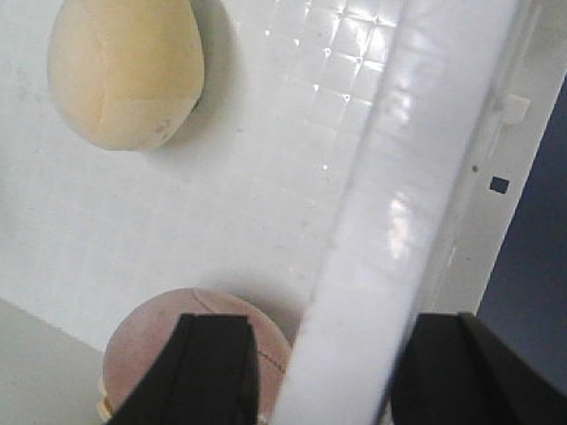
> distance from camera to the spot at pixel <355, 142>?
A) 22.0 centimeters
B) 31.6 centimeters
B
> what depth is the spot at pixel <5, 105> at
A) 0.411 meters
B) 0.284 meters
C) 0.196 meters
A
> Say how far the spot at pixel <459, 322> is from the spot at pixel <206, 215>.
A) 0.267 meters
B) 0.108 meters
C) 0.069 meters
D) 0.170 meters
A
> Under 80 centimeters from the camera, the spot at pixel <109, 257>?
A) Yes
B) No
A
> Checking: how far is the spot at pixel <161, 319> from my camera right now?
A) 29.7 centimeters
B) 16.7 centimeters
A
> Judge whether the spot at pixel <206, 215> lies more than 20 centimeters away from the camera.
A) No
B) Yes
B
